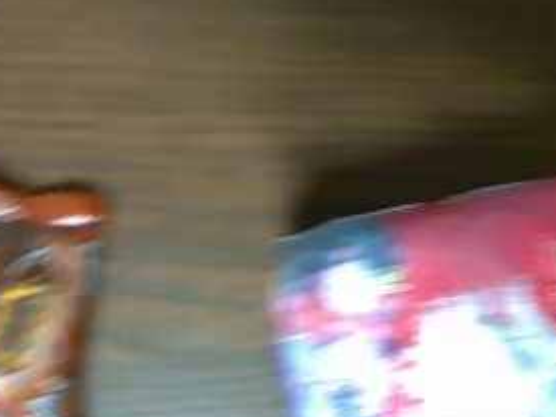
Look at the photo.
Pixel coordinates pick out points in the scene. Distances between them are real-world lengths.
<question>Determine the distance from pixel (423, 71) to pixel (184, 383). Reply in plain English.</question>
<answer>A straight line from pixel (423, 71) to pixel (184, 383) would be 149 millimetres long.</answer>
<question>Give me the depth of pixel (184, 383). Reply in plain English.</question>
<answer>The distance between the lens and pixel (184, 383) is 250 millimetres.</answer>
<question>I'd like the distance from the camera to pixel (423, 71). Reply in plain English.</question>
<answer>Measured from the camera, pixel (423, 71) is 252 millimetres away.</answer>
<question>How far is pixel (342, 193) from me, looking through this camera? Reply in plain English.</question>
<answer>The range from the camera to pixel (342, 193) is 251 millimetres.</answer>
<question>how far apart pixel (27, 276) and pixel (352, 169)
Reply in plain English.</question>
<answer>Pixel (352, 169) lies at a distance from pixel (27, 276) of about 119 millimetres.</answer>
